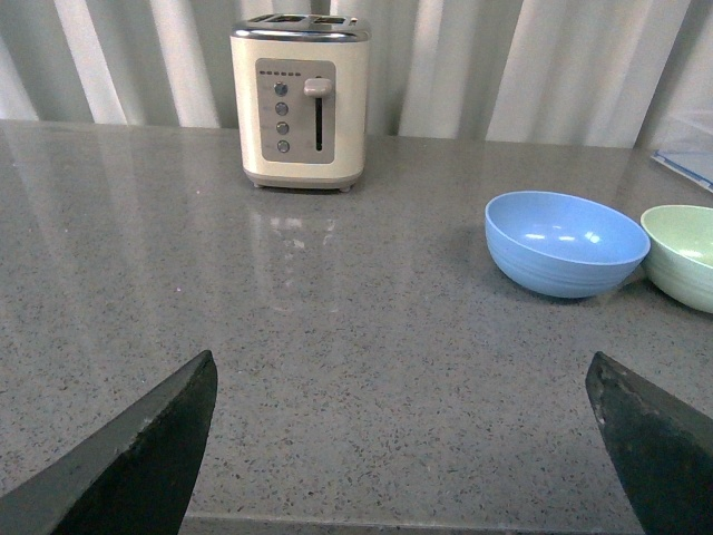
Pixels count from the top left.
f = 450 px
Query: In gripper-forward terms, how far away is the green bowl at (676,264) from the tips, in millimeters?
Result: 232 millimeters ahead.
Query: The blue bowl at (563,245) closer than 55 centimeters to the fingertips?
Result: yes
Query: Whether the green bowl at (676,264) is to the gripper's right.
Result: yes
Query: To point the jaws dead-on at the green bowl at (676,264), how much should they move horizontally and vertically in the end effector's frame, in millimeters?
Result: Go 249 millimeters right and 101 millimeters down.
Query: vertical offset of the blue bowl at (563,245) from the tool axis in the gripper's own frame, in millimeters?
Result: Go 122 millimeters down.
